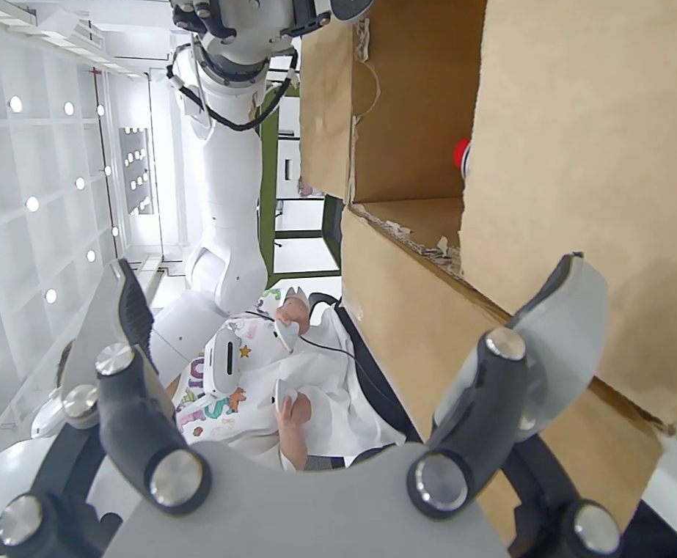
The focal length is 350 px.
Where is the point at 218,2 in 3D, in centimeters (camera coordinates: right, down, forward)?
(-8.4, -19.1, 21.3)

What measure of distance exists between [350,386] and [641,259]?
2.686 ft

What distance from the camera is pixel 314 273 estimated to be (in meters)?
1.259

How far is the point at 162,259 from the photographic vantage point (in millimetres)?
7010

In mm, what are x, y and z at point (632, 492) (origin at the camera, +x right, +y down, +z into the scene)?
(97, 71, 117)

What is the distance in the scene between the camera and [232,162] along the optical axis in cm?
38.0

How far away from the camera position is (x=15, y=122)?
4568 mm

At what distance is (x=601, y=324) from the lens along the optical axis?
8.1cm

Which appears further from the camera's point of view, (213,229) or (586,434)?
(213,229)

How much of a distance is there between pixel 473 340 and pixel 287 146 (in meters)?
1.893

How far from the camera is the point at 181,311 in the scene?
1.598ft

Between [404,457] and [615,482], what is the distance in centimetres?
10.9

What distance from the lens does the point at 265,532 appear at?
0.057m

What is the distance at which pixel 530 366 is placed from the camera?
0.270 ft

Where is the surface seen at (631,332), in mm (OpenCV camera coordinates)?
(92, 17, 111)

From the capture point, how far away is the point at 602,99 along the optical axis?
10.5 centimetres

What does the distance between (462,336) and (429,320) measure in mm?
32

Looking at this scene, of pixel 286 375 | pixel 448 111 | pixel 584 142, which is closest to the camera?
pixel 584 142

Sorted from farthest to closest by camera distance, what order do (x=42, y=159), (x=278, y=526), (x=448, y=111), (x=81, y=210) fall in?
(x=81, y=210)
(x=42, y=159)
(x=448, y=111)
(x=278, y=526)

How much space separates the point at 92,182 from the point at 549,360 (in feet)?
26.695

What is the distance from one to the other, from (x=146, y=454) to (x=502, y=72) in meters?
0.182

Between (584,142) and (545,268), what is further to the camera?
(545,268)

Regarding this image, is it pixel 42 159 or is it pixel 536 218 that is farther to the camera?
pixel 42 159
